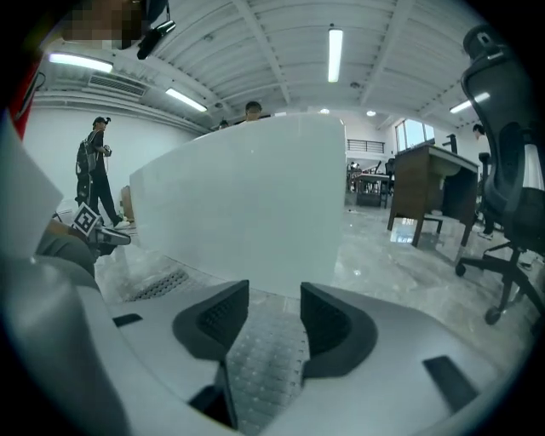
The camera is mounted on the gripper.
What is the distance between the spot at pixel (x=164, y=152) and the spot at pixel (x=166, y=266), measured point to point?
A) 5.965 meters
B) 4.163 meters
B
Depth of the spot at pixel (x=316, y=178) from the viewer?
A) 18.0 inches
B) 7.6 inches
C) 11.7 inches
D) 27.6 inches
C
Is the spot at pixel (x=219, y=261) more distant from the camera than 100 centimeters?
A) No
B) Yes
A
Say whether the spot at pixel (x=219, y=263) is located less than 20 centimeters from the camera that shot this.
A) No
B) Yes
A
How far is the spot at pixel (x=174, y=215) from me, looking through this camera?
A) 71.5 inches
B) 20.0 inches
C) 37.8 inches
B
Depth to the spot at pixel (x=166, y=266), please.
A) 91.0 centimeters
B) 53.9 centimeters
B
